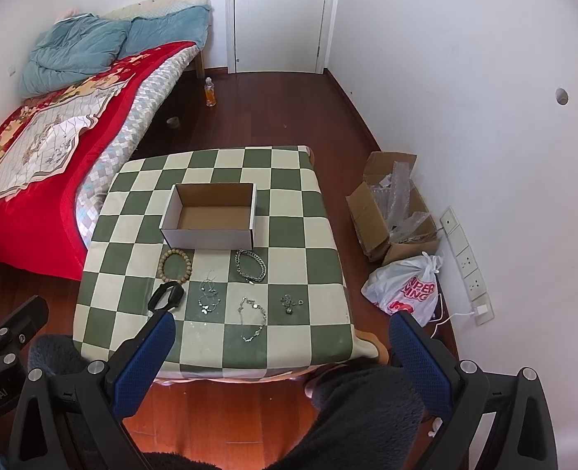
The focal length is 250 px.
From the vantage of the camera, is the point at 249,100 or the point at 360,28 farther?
the point at 249,100

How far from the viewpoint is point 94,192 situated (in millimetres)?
556

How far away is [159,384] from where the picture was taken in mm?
669

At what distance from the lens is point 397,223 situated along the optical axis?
102.9 cm

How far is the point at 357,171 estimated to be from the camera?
134.3 centimetres

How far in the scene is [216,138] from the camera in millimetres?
1411

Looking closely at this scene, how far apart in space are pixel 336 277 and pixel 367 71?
1481 mm

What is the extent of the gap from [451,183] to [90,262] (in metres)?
1.141

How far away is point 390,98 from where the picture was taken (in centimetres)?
114.4

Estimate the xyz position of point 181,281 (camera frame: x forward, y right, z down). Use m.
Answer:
(0.447, -0.202, 0.088)

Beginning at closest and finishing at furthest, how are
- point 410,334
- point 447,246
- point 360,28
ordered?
point 410,334
point 447,246
point 360,28

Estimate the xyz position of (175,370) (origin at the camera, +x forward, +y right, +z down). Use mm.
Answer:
(359, -192, 231)

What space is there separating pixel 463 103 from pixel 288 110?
4.132 feet

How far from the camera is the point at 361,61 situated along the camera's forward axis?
1396 millimetres

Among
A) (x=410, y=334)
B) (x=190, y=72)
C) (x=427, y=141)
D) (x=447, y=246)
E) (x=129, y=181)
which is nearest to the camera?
(x=410, y=334)

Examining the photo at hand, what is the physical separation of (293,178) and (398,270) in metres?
0.502

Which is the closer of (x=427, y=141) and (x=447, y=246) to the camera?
(x=447, y=246)

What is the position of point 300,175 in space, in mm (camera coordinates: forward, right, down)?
(635, 30, -150)

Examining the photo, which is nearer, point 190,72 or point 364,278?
point 364,278

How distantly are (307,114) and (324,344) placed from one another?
1.614 meters

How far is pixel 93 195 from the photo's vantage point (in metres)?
0.548

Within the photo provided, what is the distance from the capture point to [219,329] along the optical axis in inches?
16.05

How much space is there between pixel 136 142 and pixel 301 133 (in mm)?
1017
